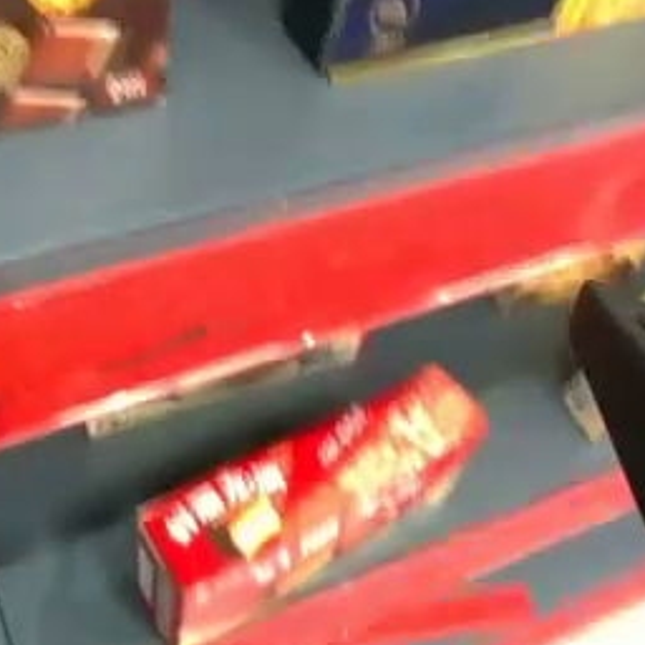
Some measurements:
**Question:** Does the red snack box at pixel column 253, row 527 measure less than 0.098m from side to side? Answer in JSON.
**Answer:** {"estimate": true}

